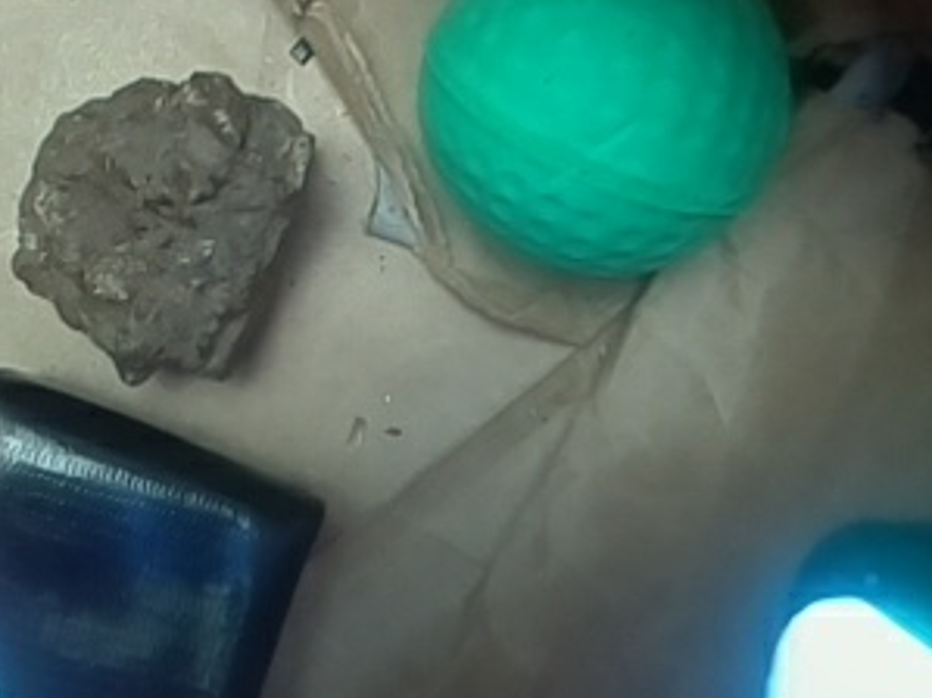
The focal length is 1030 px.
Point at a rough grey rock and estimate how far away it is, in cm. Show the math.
Location: (163, 188)
Edges: (100, 347), (210, 72)
Size in the image = sqrt((210 - 100)^2 + (347 - 72)^2) = 296 px
True size: about 3.3 cm
Depth = focal length * true size / size in the image = 1030 * 3.3 / 296 = 11.5 cm
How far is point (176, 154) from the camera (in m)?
0.11
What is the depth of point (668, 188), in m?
0.10
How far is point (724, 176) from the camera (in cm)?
10.3
